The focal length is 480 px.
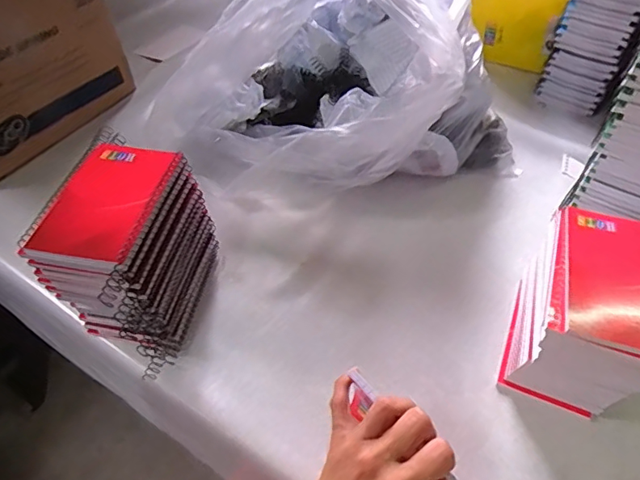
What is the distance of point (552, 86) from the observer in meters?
0.730

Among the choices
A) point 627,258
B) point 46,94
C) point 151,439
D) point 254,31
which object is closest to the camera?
point 627,258

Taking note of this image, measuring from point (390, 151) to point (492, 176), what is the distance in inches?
6.81

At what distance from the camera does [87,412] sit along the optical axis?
120.6 cm

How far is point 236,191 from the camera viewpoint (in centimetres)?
57.8

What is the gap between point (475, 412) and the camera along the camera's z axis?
16.88 inches

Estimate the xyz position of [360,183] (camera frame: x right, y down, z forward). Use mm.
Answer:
(46, -65, 547)

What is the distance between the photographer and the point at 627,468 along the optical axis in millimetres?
392

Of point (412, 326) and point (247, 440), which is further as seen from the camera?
point (412, 326)

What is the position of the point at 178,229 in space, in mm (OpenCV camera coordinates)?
(-125, -10, 425)

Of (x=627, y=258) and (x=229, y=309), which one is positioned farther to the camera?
(x=229, y=309)

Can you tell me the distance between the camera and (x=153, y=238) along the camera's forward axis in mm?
392

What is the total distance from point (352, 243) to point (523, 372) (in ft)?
0.740

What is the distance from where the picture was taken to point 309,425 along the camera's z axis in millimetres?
422

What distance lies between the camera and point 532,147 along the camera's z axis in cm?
66.4

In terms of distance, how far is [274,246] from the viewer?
1.834 ft

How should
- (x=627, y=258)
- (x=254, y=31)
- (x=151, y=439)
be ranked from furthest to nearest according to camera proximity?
(x=151, y=439) → (x=254, y=31) → (x=627, y=258)

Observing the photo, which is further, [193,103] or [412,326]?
[193,103]

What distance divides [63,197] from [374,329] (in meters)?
0.309

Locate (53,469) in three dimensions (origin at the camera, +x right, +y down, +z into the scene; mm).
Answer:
(-635, 548, 1145)

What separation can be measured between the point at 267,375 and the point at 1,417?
1.070 meters

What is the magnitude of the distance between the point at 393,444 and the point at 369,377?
4.71 inches

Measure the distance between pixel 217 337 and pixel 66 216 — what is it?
0.593 feet
